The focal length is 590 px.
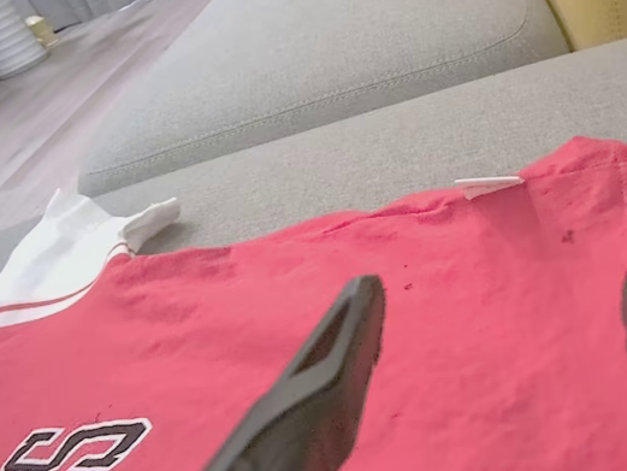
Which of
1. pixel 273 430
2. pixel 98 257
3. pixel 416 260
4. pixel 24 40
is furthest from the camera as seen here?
pixel 24 40

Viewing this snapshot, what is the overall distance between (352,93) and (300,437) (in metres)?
0.553

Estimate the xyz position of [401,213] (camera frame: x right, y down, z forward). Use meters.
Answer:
(0.042, -0.011, 0.289)

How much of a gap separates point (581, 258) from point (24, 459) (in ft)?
0.800

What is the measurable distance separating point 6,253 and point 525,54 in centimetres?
46.4

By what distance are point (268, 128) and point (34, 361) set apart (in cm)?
36.2

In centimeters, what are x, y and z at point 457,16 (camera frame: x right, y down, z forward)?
(14.5, -22.7, 60.0)

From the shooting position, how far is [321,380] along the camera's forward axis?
0.283 feet

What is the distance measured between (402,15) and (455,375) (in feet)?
1.696

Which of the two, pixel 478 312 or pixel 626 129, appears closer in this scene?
pixel 478 312

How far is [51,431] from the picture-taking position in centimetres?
28.9

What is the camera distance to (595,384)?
17.6cm

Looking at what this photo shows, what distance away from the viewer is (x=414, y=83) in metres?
0.585

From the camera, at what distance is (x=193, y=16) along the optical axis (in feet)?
9.998

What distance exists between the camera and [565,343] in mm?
192

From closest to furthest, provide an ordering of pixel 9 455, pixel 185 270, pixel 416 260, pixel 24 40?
pixel 416 260
pixel 9 455
pixel 185 270
pixel 24 40

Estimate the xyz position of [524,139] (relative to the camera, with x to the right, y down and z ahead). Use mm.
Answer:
(111, -53, 305)

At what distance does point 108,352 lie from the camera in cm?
31.1

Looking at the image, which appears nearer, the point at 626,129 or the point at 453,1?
the point at 626,129

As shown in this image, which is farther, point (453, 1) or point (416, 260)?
point (453, 1)

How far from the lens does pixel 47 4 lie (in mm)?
4147

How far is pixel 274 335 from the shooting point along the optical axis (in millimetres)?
263

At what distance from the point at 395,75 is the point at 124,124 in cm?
32.2
